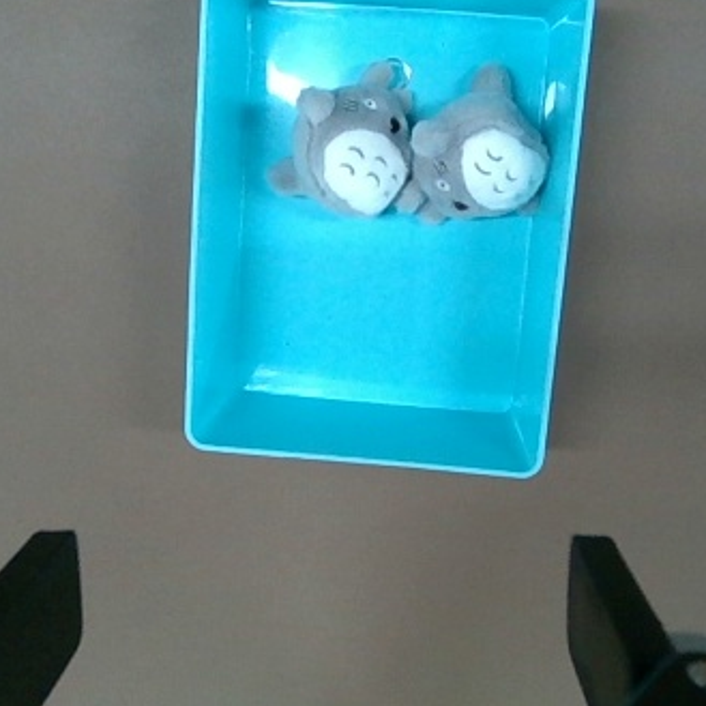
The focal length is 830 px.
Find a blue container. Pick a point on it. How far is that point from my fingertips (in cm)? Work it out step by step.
Where the fingertips would meet: pixel (323, 583), depth ≈ 16.4 cm
Blue container: pixel (385, 340), depth ≈ 64.8 cm
Ahead = object depth − fingertip depth = 64.8 − 16.4 = 48.4 cm
Right of the fingertips ≈ 1.8 cm
Down from the fingertips ≈ -0.7 cm
Distance = √(ahead² + right² + down²) = √(48.4² + 1.8² + (-0.7)²) = 48.4 cm
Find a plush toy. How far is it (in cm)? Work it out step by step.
Pixel: (481, 162)
Opposite edges: (413, 148), (539, 136)
Size in the image = √((539 − 413)² + (148 − 136)²) = 127 px
Real size ≈ 8.6 cm
Depth = focal length × real size / size in the image = 830 × 8.6 / 127 = 56.2 cm
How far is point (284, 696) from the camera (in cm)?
70.2
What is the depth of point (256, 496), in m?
0.67
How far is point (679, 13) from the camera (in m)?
0.60
